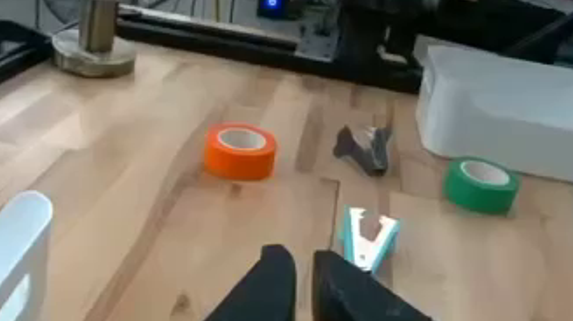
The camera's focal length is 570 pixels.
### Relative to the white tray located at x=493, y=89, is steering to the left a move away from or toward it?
away from

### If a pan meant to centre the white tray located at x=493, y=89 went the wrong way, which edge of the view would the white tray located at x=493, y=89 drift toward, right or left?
right

